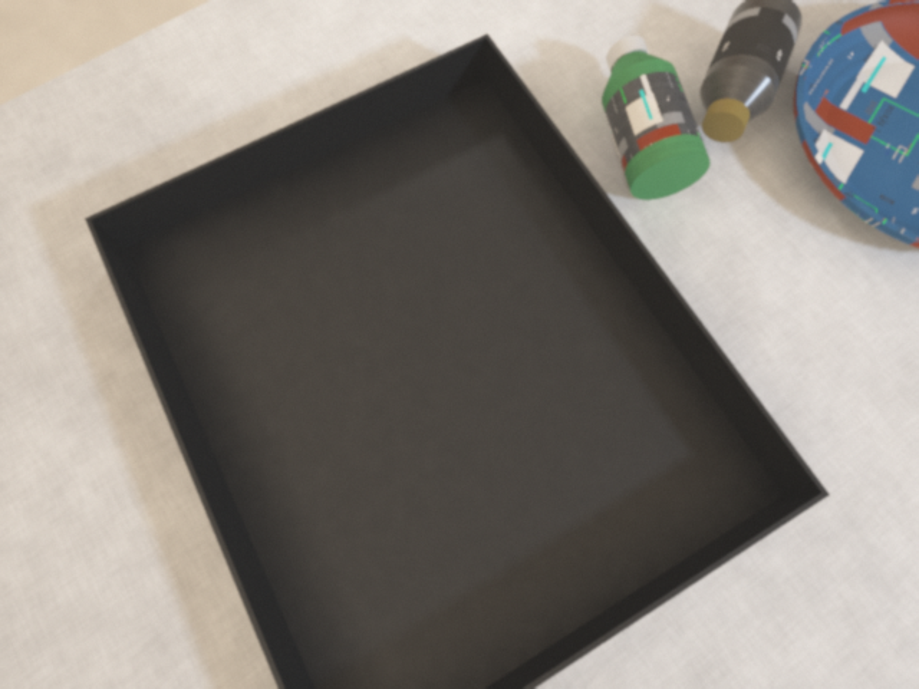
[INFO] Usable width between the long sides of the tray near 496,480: 30.8 centimeters
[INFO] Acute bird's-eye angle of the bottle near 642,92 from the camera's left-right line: 79°
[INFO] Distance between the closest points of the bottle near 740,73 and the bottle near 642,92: 1.2 centimeters
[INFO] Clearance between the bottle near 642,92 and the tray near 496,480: 2.9 centimeters
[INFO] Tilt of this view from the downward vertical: 17°
